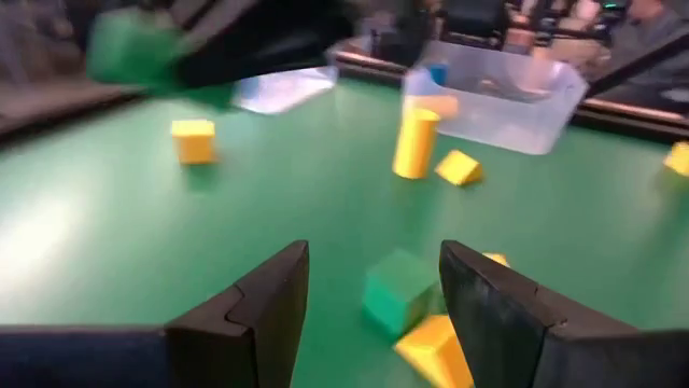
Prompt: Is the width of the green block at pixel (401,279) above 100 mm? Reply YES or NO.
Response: NO

